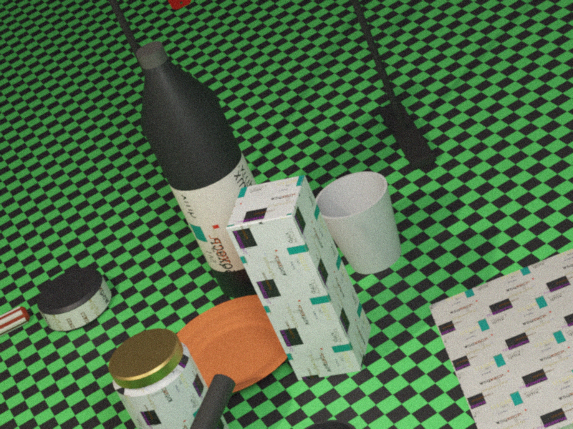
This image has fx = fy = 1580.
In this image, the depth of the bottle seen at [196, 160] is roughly 169 cm.
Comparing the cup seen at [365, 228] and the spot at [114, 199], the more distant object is the spot at [114, 199].
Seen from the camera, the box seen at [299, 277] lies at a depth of 155 cm.
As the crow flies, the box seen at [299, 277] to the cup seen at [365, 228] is 17 cm.
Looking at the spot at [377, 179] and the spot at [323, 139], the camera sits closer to the spot at [377, 179].
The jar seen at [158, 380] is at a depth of 150 cm.
